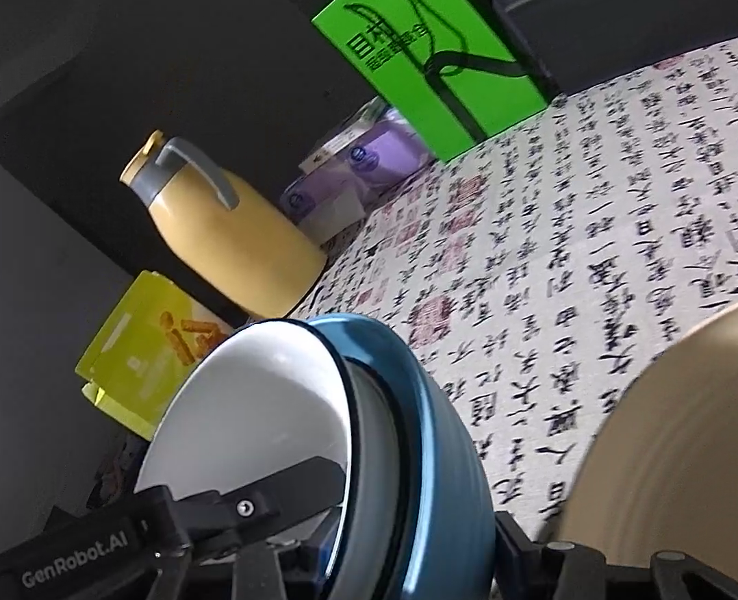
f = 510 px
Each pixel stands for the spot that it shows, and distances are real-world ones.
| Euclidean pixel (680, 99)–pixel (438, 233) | 0.292 metres. |
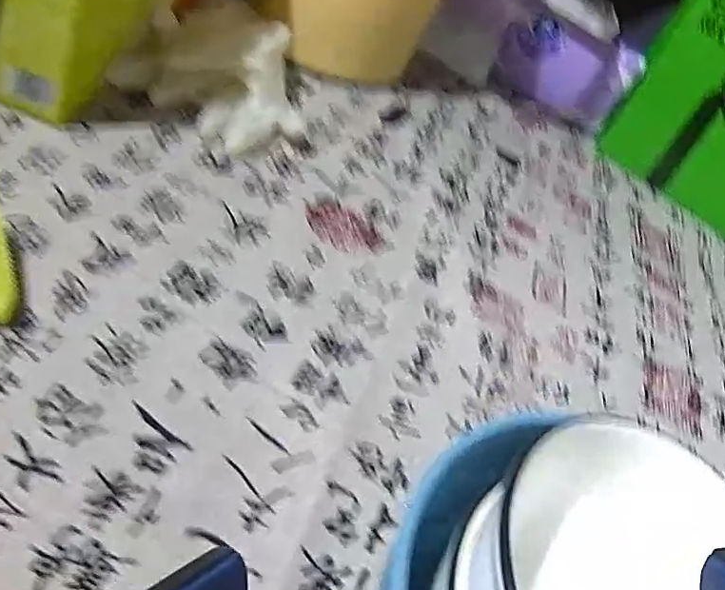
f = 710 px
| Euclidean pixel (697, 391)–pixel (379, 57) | 0.336 metres. |
